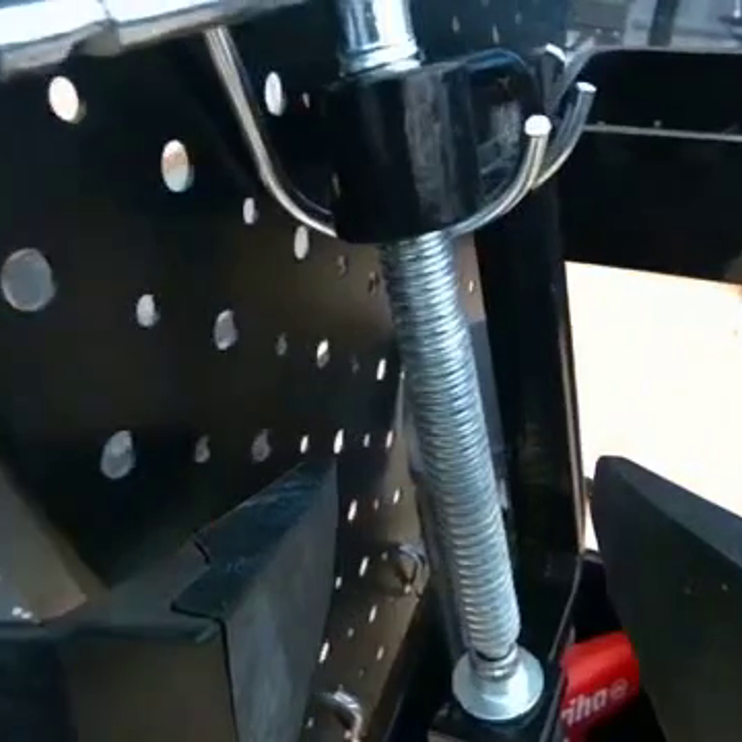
Would you say the red-handled screwdriver near x=584, y=672 is left or right of the gripper? Tell me briefly. Answer: Going by the photo, right.
Would a 3 centimetres advance of the TCP along its approach vector fall short of the red-handled screwdriver near x=584, y=672? Answer: yes
In this image, is the black C-clamp near x=429, y=145 less than 10 centimetres from the tips of the fingers? Answer: yes
